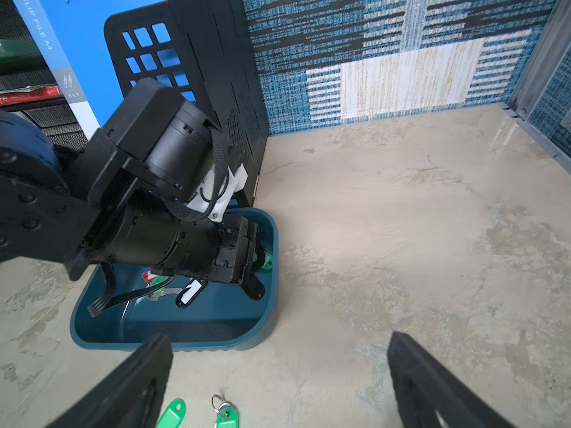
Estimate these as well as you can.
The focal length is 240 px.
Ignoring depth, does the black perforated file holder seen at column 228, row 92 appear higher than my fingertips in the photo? yes
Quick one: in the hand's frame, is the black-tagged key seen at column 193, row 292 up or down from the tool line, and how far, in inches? down 6
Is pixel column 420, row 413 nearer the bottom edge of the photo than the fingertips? yes
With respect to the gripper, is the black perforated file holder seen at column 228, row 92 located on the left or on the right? left
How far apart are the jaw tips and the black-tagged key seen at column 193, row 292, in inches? 11
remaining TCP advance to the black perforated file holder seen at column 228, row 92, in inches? 13
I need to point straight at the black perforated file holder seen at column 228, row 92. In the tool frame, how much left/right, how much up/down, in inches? left 3 and up 3
